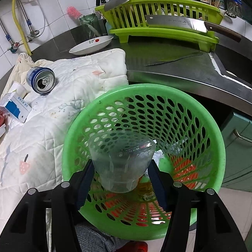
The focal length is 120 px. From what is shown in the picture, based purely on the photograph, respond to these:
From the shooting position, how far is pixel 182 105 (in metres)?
0.218

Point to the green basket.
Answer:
(207, 123)

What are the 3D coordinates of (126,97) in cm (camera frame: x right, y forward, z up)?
(0.1, 25.8, 6.2)

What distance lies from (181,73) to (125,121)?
7.03 inches

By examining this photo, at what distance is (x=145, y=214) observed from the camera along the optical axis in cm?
16.5

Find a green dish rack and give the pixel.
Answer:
(159, 29)

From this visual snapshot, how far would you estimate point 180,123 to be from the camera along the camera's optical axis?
248 mm

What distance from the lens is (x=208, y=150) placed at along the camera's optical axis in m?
0.168

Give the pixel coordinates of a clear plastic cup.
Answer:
(120, 155)

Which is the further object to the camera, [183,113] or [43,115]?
[183,113]

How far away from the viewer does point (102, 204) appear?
0.163 m

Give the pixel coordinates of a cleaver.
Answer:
(178,21)

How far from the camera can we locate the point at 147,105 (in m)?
0.269

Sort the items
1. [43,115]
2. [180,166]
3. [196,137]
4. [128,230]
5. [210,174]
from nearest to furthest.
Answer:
1. [128,230]
2. [210,174]
3. [43,115]
4. [196,137]
5. [180,166]

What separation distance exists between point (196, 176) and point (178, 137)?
0.384 ft

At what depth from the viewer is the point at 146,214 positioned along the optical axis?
0.552ft

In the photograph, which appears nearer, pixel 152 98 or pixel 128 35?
pixel 152 98

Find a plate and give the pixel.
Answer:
(91,44)

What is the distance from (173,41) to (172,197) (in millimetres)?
472

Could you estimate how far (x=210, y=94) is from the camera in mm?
191

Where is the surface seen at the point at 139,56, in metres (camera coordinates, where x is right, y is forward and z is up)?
(0.038, 0.276, 0.185)

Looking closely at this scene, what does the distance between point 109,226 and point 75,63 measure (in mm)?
394
